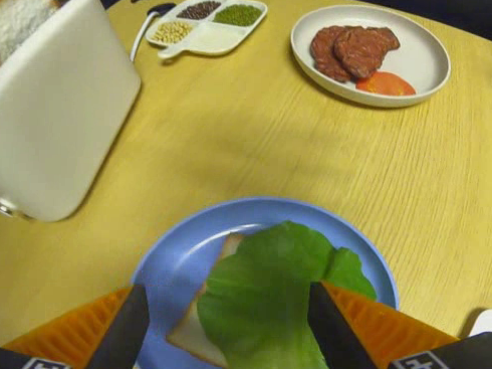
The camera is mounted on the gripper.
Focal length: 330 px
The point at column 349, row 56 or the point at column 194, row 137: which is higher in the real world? point at column 349, row 56
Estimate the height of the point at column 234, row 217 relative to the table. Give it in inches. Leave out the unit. 0.8
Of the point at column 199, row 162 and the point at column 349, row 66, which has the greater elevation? point at column 349, row 66
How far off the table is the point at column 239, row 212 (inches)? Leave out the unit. 0.9
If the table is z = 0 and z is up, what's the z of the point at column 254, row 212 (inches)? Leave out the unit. 0.8
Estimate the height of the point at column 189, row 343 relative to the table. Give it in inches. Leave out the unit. 0.6
